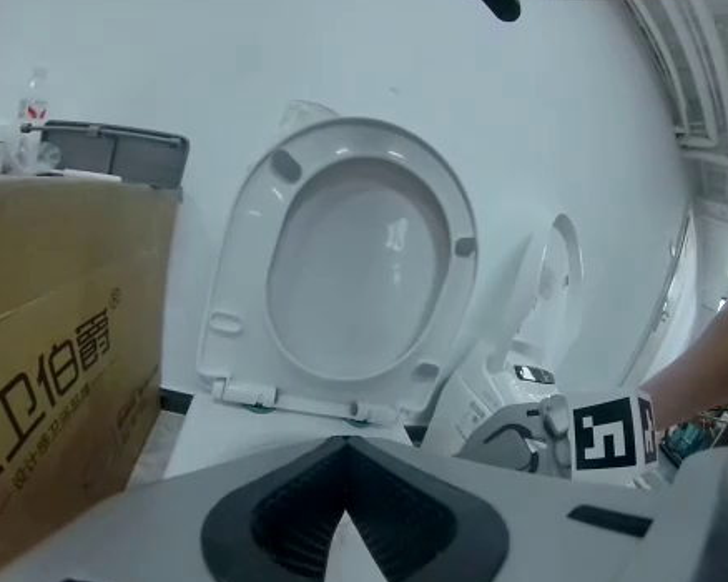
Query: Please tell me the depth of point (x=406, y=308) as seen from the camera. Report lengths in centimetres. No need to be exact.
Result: Depth: 36 cm.
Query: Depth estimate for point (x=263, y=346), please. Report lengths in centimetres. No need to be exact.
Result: Estimated at 30 cm.
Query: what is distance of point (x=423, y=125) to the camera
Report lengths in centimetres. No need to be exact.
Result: Roughly 59 cm from the viewpoint.
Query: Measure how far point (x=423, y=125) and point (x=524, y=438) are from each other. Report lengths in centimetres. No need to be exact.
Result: Around 69 cm.
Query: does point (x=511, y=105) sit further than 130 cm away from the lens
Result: no
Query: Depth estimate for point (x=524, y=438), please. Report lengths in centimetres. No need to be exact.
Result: Approximately 21 cm.
